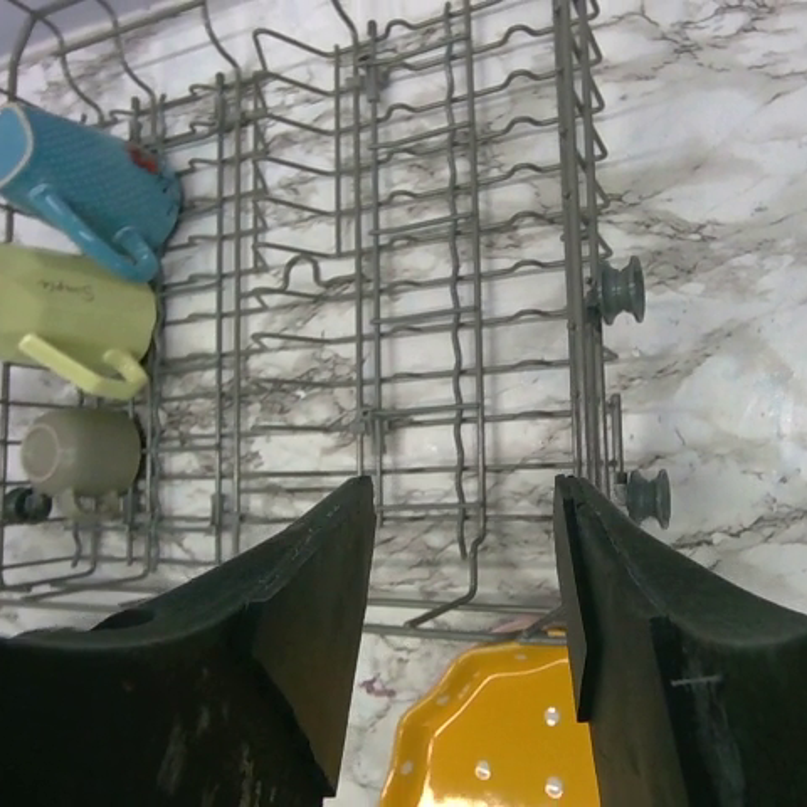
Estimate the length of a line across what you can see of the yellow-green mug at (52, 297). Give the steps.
Real size ≈ 7.4 cm
Opposite edges: (40, 365), (60, 254)
Apparent size = √((60 - 40)² + (365 - 254)²) = 113 px
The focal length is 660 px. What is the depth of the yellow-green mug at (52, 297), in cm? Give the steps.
Distance from the camera = focal length · real size / apparent size = 660 · 7.4 / 113 = 43.2 cm
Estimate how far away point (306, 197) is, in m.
0.455
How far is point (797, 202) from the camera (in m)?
0.347
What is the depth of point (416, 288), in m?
0.422
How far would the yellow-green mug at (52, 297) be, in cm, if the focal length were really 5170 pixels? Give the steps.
Distance from the camera = focal length · real size / apparent size = 5170 · 7.4 / 113 = 338.6 cm
